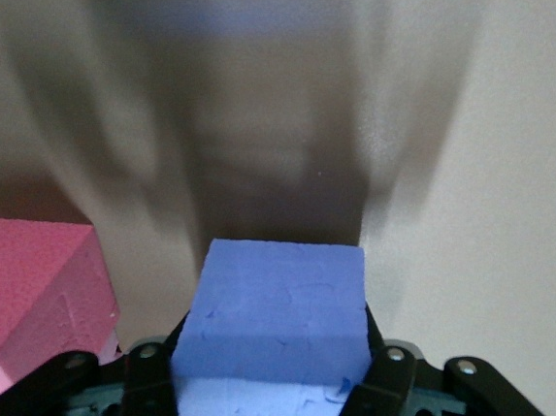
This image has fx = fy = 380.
Would nudging the pink block at pixel [53, 300] leftward in the camera's view give it more room from the purple block at pixel [278, 313]?
(A) no
(B) yes
Answer:
B
If the robot exchanged the positions of the purple block at pixel [278, 313] and the pink block at pixel [53, 300], would the pink block at pixel [53, 300] appear on the left or right of the purple block at pixel [278, 313]?
(A) right
(B) left
Answer:
A
